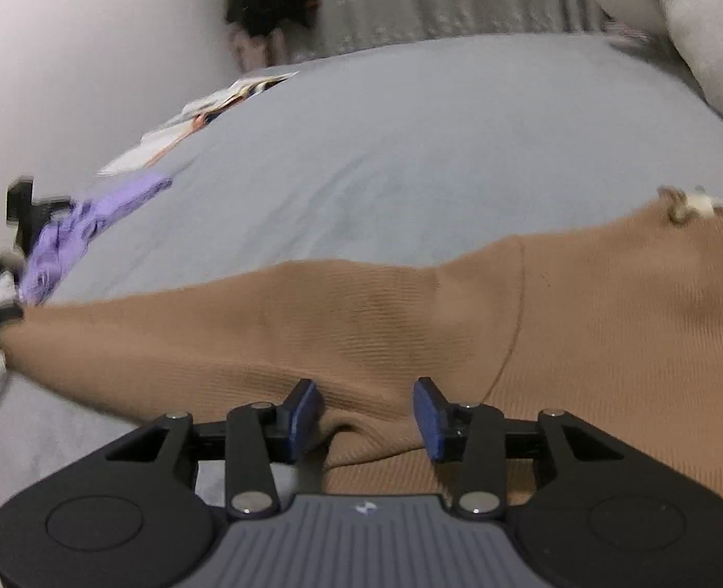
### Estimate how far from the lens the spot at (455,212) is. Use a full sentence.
The distance between the camera and the spot at (455,212) comes out to 23.8 cm.

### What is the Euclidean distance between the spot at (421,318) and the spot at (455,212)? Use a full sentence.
Going straight from the spot at (421,318) to the spot at (455,212) covers 10.0 cm.

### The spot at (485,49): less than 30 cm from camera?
No

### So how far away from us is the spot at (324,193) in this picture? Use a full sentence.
From the lens, the spot at (324,193) is about 30.9 cm away.

